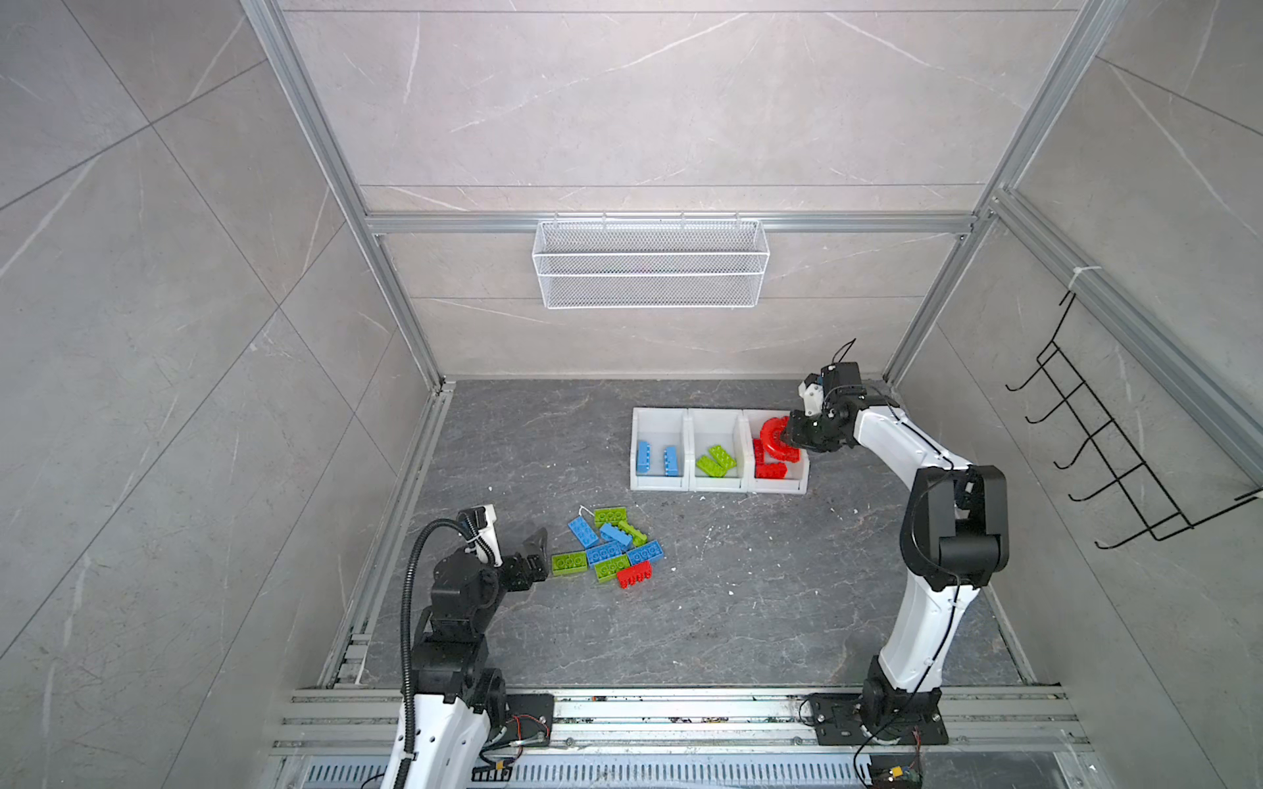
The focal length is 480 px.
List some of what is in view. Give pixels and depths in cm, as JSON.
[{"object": "blue lego brick right low", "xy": [671, 461], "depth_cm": 103.1}, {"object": "blue lego brick right upright", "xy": [644, 448], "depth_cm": 105.1}, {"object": "black wire hook rack", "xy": [1099, 430], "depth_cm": 68.8}]
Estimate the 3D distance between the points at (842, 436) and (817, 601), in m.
0.31
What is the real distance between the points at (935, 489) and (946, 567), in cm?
8.9
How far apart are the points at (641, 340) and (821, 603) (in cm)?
69.9
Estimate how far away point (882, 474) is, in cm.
105.7
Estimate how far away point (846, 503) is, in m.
1.01
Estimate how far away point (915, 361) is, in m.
1.20
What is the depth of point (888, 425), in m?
0.66
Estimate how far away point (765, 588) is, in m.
0.89
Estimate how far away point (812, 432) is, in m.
0.87
